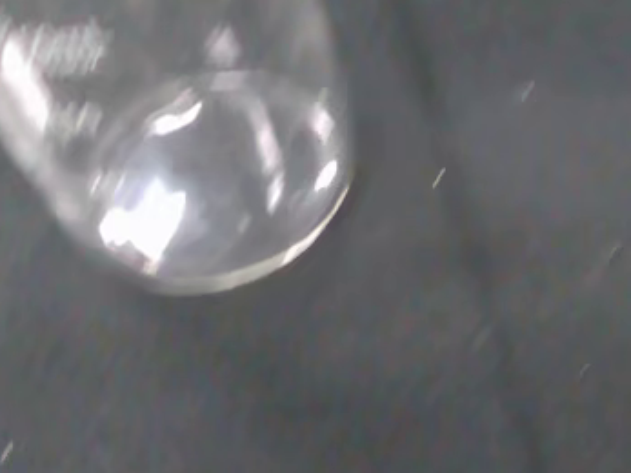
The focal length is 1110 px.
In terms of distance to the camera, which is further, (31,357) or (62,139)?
(31,357)

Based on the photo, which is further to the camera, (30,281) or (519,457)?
(30,281)

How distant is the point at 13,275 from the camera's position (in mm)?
238

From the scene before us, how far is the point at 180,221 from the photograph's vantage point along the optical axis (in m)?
0.208

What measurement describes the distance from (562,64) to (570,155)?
2.6cm

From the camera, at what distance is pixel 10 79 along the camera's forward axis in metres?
0.178

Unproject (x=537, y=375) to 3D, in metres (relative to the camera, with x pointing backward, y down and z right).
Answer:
(-0.201, 0.026, 0.041)

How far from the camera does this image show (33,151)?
0.196 metres

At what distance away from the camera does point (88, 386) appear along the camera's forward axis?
21.8 centimetres

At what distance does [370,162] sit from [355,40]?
3.7 cm

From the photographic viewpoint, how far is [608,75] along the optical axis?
0.240 metres

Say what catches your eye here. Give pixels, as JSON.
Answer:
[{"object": "beaker", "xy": [151, 95]}]

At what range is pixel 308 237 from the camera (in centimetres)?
22.6

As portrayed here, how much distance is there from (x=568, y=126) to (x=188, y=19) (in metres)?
0.096

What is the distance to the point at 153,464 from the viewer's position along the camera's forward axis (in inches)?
8.10

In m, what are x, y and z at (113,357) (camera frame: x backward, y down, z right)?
(-0.221, 0.024, -0.039)

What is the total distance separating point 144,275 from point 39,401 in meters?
0.031
